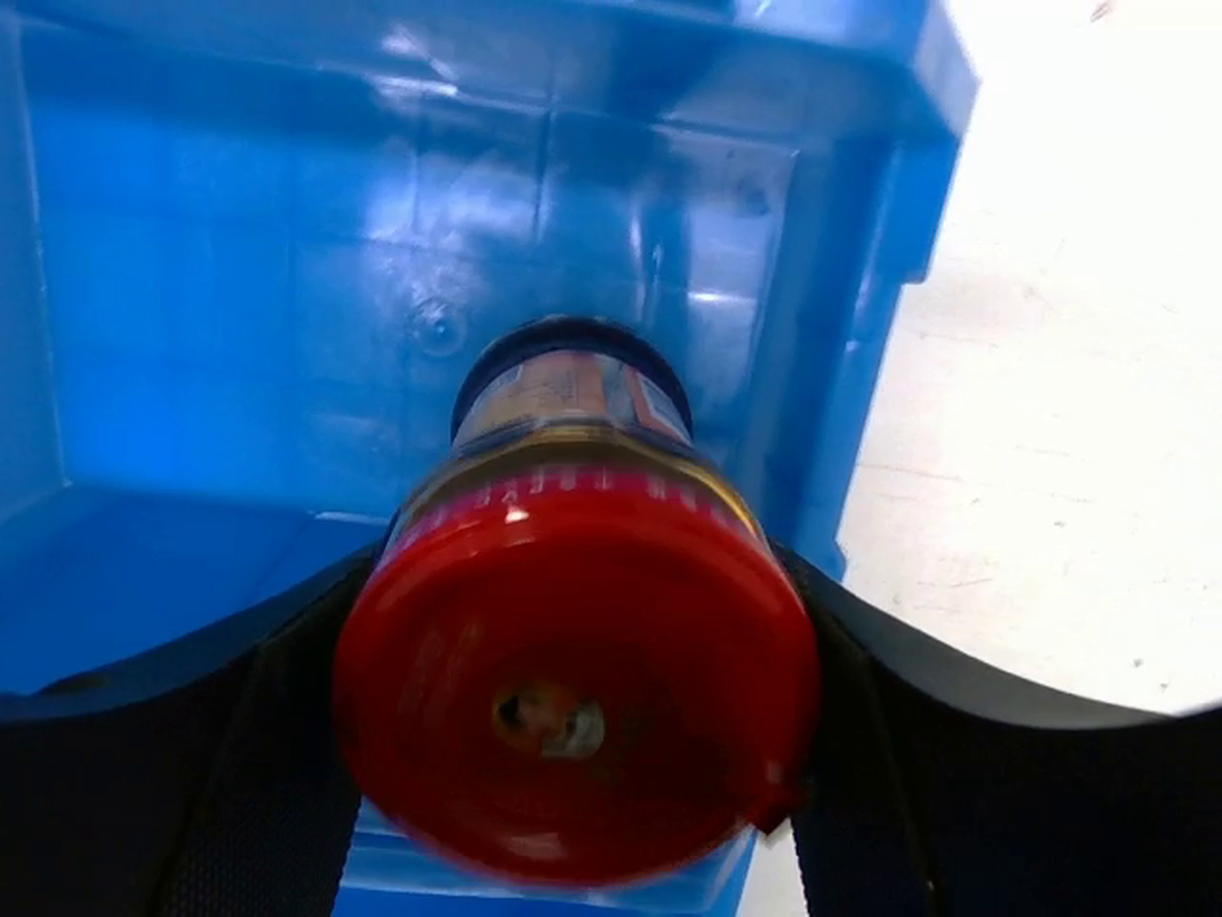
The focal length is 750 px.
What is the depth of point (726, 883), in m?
0.233
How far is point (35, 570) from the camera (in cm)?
20.0
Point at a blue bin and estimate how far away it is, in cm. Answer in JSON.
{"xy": [277, 209], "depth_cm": 20.1}
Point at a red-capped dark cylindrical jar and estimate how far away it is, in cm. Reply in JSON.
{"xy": [579, 667], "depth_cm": 9.3}
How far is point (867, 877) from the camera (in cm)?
8.4
